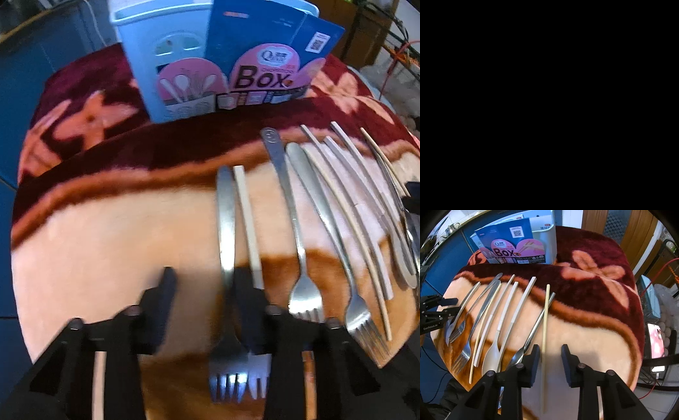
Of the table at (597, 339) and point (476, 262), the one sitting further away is point (476, 262).
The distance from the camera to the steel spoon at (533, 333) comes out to 12.9cm.
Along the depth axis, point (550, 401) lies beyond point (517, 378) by 3.7cm.
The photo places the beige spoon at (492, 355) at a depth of 11.5cm.
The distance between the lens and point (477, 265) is 20.5cm.
